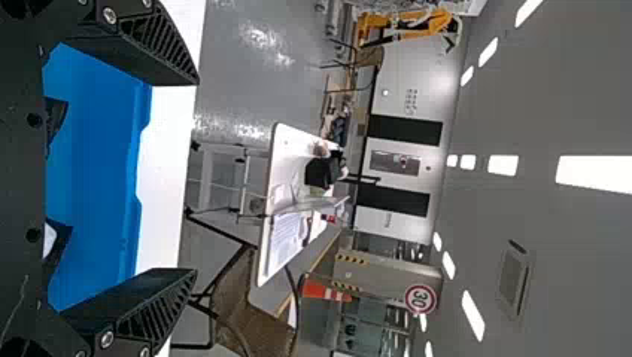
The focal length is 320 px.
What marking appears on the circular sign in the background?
The sign bears the number 30 inside a red ring.

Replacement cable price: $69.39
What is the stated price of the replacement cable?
$69.39

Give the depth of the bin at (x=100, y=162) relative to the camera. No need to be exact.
0.3 meters

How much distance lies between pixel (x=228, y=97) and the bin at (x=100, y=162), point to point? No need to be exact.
2.0 meters

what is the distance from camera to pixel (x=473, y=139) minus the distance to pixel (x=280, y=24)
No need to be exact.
3.7 meters

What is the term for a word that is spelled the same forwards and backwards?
Such a word is called a palindrome.

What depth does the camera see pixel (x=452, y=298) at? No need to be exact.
6.3 meters

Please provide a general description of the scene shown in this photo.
The photo, which appears rotated sideways, shows a large indoor workspace with a smooth grey floor and bright ceiling lights. A white table bearing assorted items stands near a chair, with orange machinery and a circular road sign farther back. Black gripper fingers and a bright blue object occupy one edge of the view.

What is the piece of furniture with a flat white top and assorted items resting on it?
A table

